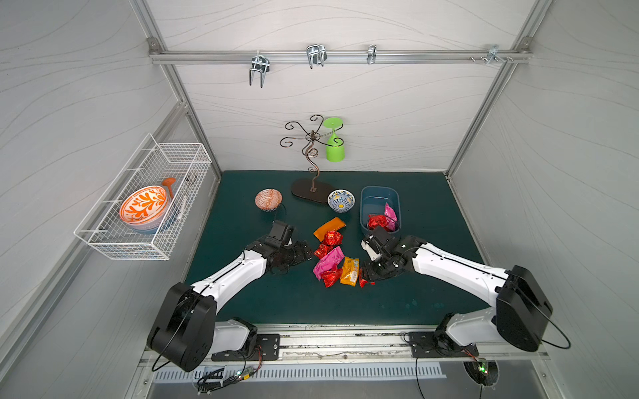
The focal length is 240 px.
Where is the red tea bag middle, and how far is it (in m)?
(322, 249), 0.938 m
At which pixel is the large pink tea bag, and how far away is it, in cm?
(334, 257), 90.7 cm
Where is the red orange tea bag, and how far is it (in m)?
(332, 237), 0.968 m
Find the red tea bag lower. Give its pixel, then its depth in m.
(331, 276), 0.865 m
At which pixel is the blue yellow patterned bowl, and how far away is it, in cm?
(340, 200), 112.1 cm
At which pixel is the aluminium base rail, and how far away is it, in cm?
(353, 343), 76.7 cm
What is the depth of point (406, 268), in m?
0.602
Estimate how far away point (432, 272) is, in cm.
55.2
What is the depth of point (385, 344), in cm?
76.9
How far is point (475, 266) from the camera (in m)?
0.499
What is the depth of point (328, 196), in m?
1.078
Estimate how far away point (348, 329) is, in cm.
80.4
